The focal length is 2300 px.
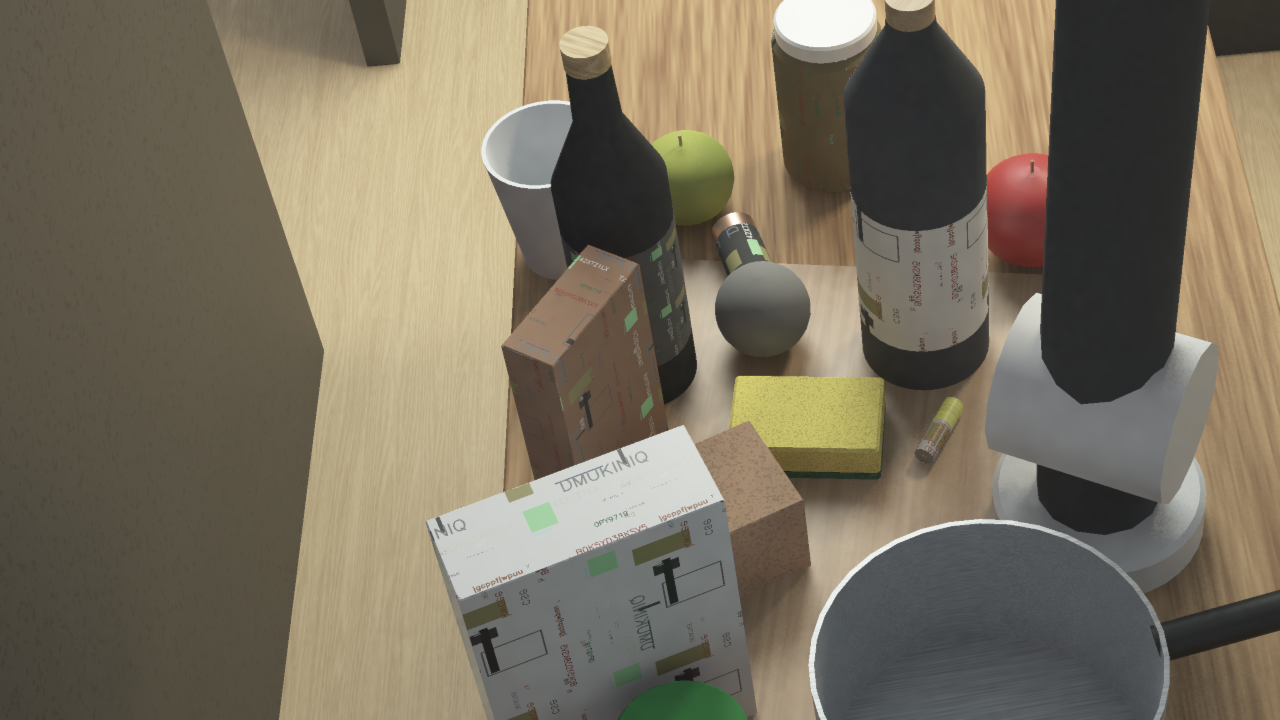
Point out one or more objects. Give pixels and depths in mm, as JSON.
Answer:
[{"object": "jar", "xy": [817, 83], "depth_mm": 1631}, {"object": "battery", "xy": [939, 430], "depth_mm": 1535}]

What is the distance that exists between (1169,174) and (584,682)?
0.437 m

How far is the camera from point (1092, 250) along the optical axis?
4.163ft

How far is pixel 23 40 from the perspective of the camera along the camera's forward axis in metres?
1.666

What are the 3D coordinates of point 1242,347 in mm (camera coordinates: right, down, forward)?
(410, -9, 1569)

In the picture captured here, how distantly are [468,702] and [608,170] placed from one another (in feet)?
2.925

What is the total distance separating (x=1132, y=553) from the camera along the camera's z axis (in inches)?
56.05

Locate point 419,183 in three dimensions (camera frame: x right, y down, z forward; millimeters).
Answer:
(-258, -207, 2699)

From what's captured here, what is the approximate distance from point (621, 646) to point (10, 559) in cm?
47.8

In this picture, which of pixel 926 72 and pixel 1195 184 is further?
pixel 1195 184

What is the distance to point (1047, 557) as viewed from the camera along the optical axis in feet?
4.462

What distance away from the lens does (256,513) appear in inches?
86.55

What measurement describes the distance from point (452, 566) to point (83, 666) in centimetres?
53.6

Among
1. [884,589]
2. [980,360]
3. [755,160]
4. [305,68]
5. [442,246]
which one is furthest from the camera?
[305,68]

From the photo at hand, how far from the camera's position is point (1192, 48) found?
1182mm

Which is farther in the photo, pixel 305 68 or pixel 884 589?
pixel 305 68

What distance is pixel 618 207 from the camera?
1457 millimetres

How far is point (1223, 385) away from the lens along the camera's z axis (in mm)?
1549
